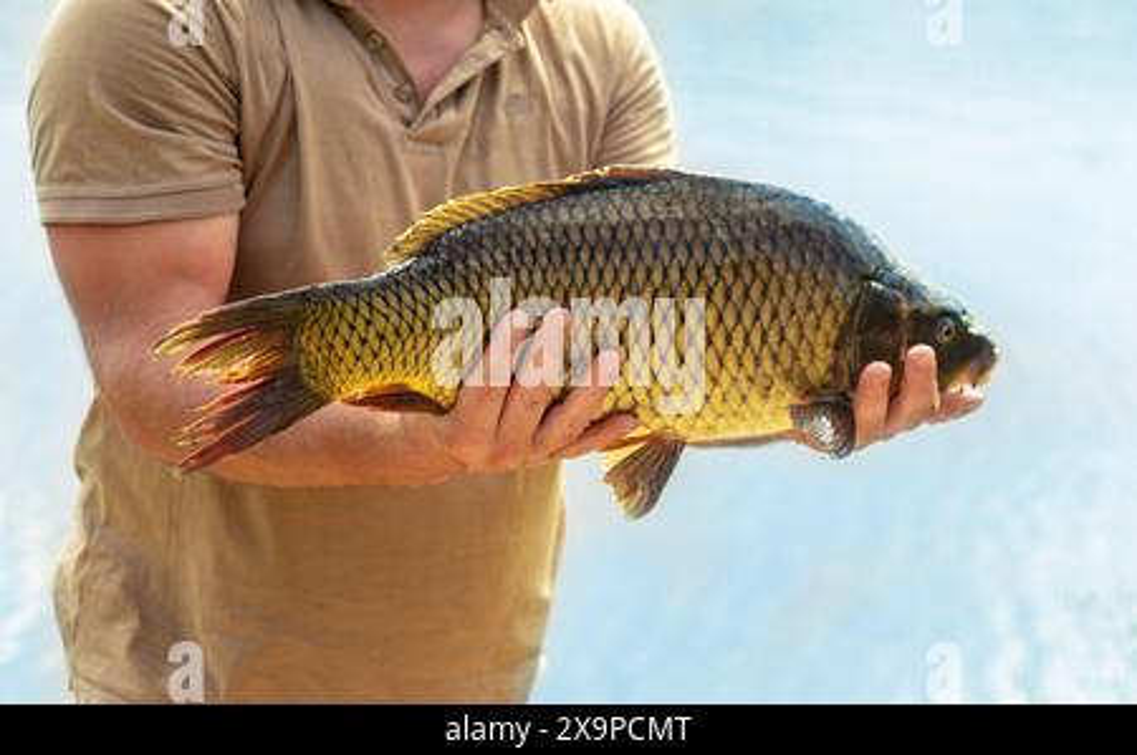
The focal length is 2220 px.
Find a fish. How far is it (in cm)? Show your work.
Position in the image: (648, 296)
Edge pixels: (155, 349), (958, 304)
Size in pixels = √((958 - 155)² + (349 - 304)²) = 804 px
Physical size ≈ 56.0 cm
Distance from the camera = focal length × physical size / size in pixels = 2220 × 56.0 / 804 = 154.6 cm
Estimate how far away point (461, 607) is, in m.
1.78
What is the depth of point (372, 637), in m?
1.77
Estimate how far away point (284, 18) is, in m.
1.64
